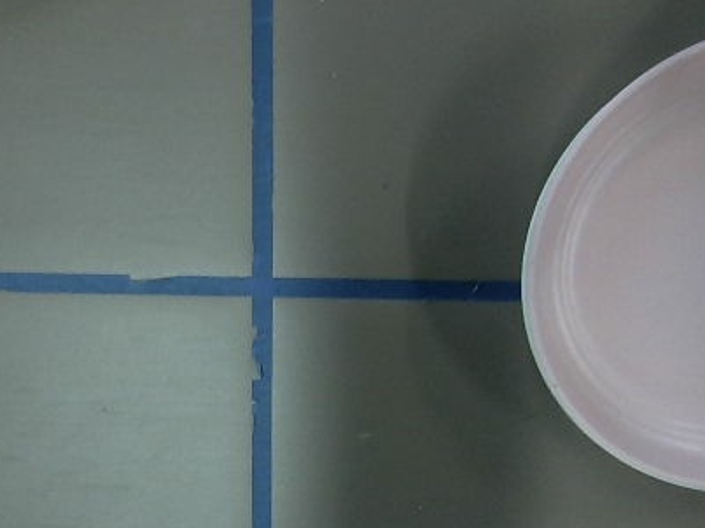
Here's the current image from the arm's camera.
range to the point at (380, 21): 37.1 cm
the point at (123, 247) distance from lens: 38.3 cm
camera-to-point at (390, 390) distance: 39.6 cm
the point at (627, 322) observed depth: 38.3 cm
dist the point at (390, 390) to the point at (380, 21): 17.2 cm
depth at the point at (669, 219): 37.8 cm
